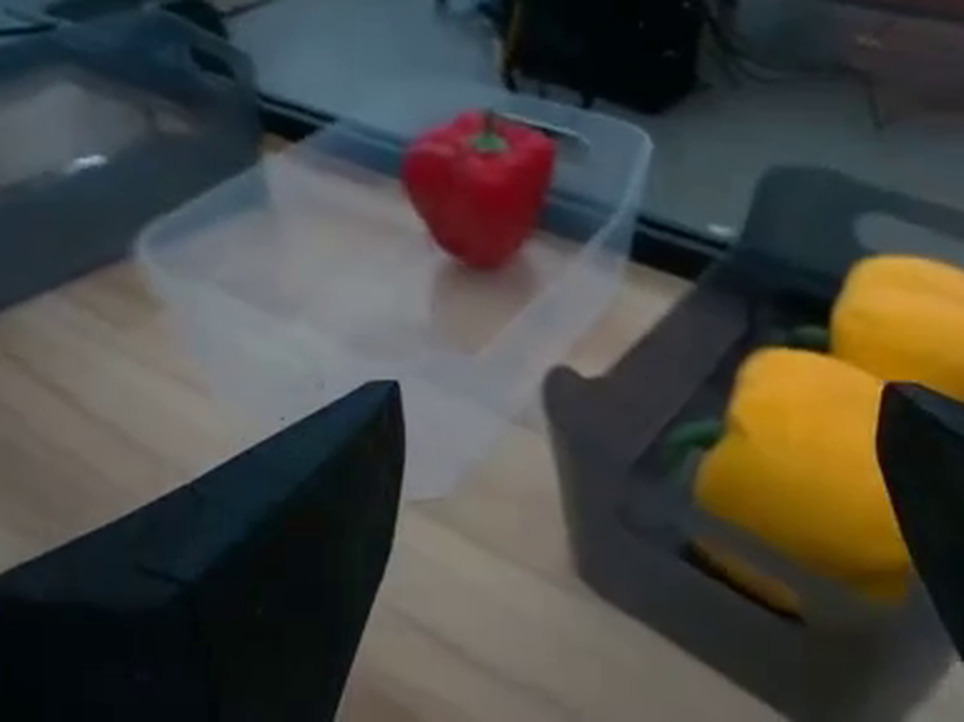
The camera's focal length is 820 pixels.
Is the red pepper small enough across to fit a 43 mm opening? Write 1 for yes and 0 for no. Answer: 0
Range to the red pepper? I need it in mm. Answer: 385
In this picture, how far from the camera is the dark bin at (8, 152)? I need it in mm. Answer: 502
